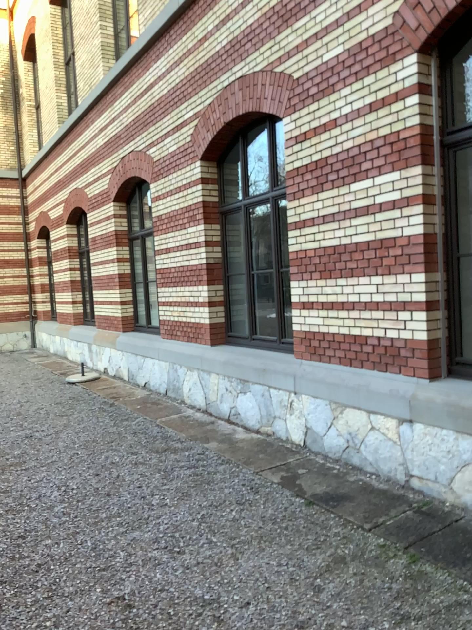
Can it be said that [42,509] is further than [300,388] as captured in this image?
No

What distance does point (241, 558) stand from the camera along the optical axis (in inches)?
120

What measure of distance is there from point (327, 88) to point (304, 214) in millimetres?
1084

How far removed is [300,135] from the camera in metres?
4.77

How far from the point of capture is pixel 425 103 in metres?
3.76

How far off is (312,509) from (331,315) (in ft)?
5.55

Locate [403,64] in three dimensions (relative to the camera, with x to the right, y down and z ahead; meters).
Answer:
(1.23, -1.78, 3.77)

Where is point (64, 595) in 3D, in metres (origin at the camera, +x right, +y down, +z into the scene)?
(-0.93, 1.56, 2.81)

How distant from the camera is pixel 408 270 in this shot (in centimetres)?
389

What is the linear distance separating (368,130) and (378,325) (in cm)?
154

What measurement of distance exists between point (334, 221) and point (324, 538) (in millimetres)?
2539

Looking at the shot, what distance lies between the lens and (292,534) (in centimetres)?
332

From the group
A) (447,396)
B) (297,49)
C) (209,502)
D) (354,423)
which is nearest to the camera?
(447,396)

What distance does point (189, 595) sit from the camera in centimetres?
271

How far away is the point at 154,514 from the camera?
12.1 ft

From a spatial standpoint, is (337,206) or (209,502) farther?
(337,206)

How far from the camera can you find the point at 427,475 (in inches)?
147

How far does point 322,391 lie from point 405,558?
6.02 feet

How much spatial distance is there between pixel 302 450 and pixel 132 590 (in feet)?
7.63

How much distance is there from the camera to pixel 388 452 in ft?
13.2

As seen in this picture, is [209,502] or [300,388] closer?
[209,502]

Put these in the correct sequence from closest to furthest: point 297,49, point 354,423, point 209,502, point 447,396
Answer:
point 447,396, point 209,502, point 354,423, point 297,49

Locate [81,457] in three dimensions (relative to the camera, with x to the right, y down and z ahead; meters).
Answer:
(-1.49, 1.45, 5.00)
